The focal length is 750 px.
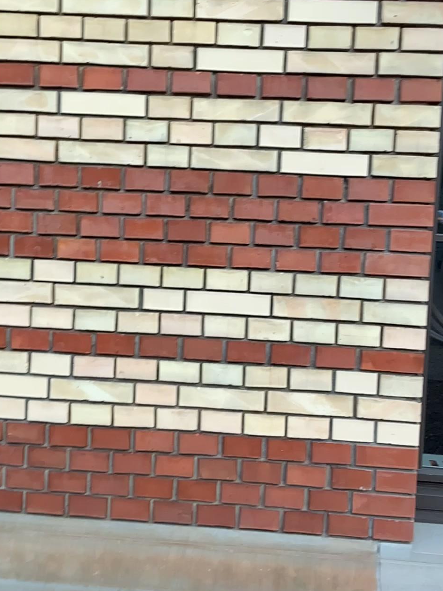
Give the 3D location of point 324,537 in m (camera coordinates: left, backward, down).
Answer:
(-0.30, -2.24, 0.71)

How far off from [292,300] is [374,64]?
0.71 metres

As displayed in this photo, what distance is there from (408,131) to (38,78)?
1.08 m

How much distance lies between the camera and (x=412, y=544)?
2.25 m

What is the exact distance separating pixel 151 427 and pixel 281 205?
0.76 meters

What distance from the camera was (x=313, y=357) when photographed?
217cm

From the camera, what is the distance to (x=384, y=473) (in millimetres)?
2212

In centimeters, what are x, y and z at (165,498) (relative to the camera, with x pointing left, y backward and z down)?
(16, -227, 60)

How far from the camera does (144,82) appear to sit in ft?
7.02

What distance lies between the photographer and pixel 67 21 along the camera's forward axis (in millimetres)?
2140

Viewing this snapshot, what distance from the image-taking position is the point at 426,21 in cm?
205

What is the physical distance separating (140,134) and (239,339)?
0.66 m

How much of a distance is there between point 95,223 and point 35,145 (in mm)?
287

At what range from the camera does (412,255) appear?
6.98ft

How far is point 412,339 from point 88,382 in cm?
96

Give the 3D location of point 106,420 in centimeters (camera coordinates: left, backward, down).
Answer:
(34, -226, 37)

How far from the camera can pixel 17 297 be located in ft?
7.35

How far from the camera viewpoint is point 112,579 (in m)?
2.23
